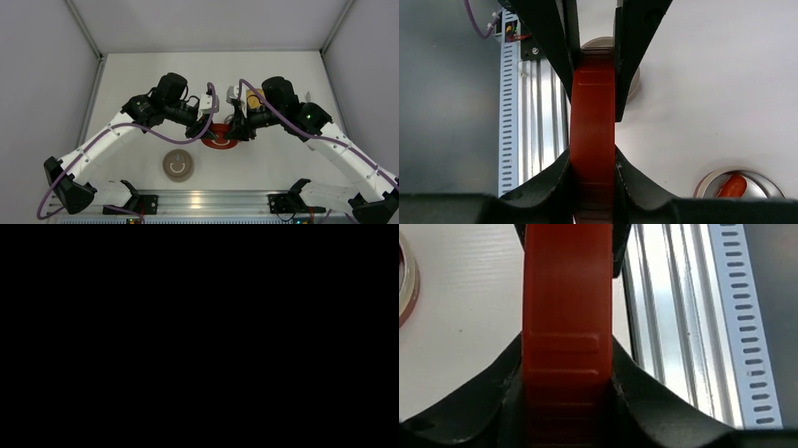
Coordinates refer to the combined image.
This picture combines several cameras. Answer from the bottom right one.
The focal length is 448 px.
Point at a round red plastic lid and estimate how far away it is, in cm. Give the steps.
Pixel: (566, 255)
Edge pixels: (523, 320), (610, 320)
Span in pixels = 610 - 523 = 87 px
Physical span ~ 2.0 cm
Distance from the camera = focal length * physical span / span in pixels = 448 * 2.0 / 87 = 10.3 cm
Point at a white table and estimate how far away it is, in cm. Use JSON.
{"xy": [454, 238], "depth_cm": 42.5}
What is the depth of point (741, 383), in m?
0.425
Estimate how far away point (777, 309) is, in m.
0.451
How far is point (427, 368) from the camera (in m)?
0.393
